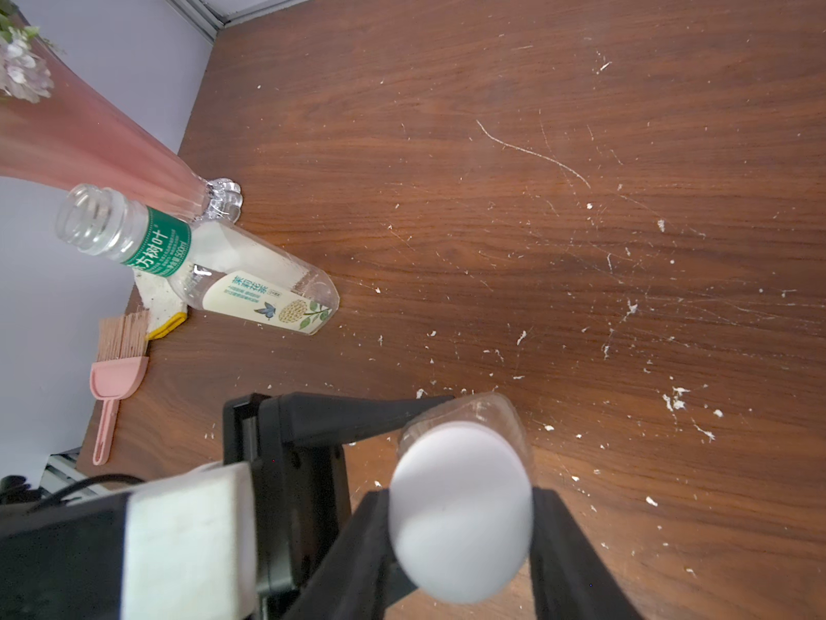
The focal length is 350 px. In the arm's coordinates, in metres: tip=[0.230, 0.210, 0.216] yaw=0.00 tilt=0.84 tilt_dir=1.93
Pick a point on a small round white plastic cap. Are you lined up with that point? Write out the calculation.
Small round white plastic cap: pixel (461, 487)
Spot straight below the gripper: (447, 510)
Offset right in the picture ≈ 0.006 m
Offset up in the picture ≈ 0.007 m
Picture right, in the arm's axes = (cos(yaw), sin(yaw)) = (cos(0.00), sin(0.00)) = (1.000, 0.000)
Picture up, in the arm's axes = (-sin(yaw), cos(yaw)) = (0.000, 1.000)
Move = offset right × picture right + offset up × picture up = 0.006 × (1.000, 0.000) + 0.007 × (0.000, 1.000) = (0.006, 0.007) m
Goal = tip + move = (0.230, 0.210) + (0.006, 0.007) = (0.236, 0.217) m
Distance to move = √(0.006² + 0.007²) = 0.009 m
Lined up (within 0.02 m)? 0.009 < 0.02, so yes
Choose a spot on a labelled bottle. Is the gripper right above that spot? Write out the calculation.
Labelled bottle: pixel (234, 276)
Spot straight below the gripper: (447, 510)
Offset right in the picture ≈ -0.215 m
Offset up in the picture ≈ 0.127 m
Picture right, in the arm's axes = (cos(yaw), sin(yaw)) = (cos(0.00), sin(0.00)) = (1.000, 0.000)
Picture up, in the arm's axes = (-sin(yaw), cos(yaw)) = (0.000, 1.000)
Move = offset right × picture right + offset up × picture up = -0.215 × (1.000, 0.000) + 0.127 × (0.000, 1.000) = (-0.215, 0.127) m
Goal = tip + move = (0.230, 0.210) + (-0.215, 0.127) = (0.015, 0.337) m
Distance to move = √((-0.215)² + 0.127²) = 0.250 m
Lined up (within 0.02 m)? 0.250 ≥ 0.02, so no
